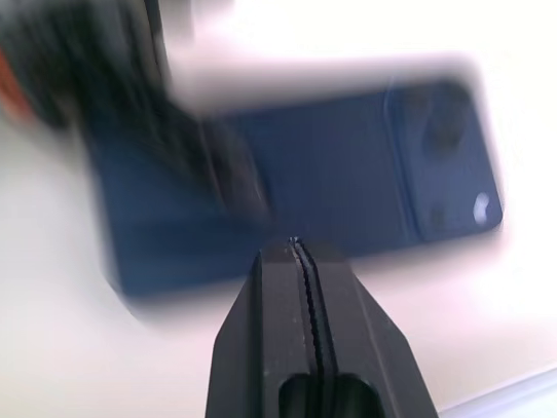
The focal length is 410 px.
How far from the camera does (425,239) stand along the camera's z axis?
187 mm

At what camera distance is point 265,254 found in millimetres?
82

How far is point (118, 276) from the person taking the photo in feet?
0.512

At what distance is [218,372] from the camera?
0.200 ft

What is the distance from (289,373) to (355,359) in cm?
1.0

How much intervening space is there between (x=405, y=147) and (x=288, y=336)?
0.160m

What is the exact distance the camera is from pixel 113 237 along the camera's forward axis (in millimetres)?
155

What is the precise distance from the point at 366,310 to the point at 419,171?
0.474 ft

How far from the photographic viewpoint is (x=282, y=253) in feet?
0.271

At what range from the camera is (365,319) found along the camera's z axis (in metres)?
0.067

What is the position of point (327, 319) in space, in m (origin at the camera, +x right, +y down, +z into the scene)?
(0.008, 0.018, 0.065)

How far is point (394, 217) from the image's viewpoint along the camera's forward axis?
0.613 feet

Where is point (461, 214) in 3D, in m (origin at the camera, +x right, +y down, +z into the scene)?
(0.087, 0.003, 0.197)

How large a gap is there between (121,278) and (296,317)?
112mm

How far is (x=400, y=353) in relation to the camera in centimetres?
6.4

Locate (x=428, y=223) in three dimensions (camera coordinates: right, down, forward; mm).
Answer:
(69, 7, 190)
